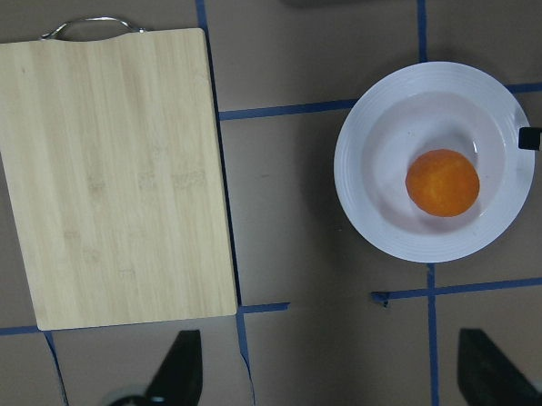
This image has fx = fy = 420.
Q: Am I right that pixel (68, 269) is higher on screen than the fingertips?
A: Yes.
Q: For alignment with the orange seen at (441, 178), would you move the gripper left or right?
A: Right.
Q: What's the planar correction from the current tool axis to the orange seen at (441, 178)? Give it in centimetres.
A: Right by 13.6cm, then up by 3.8cm.
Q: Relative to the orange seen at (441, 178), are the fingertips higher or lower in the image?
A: Lower.
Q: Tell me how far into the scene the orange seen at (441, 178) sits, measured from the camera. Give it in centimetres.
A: 43.0cm.
